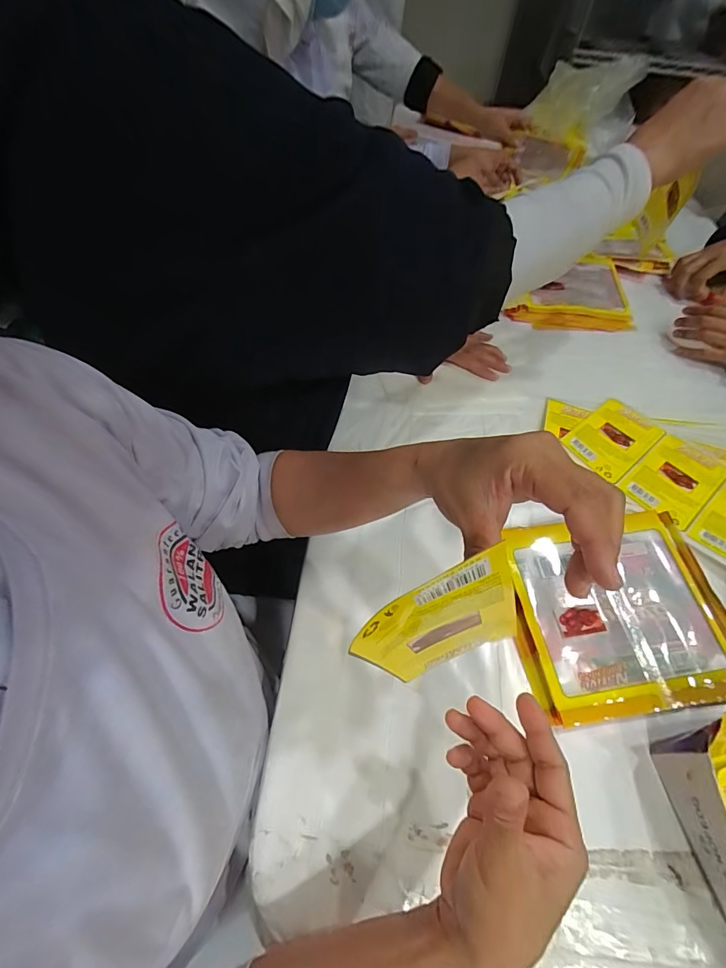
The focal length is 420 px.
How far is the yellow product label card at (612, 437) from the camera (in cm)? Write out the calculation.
Endpoints: (637, 413), (585, 467)
Real size ~ 9.9 cm
Size in pixels = sqrt((637 - 585)**2 + (467 - 413)**2) = 75 px
Depth = focal length * real size / size in pixels = 420 * 9.9 / 75 = 55.4 cm
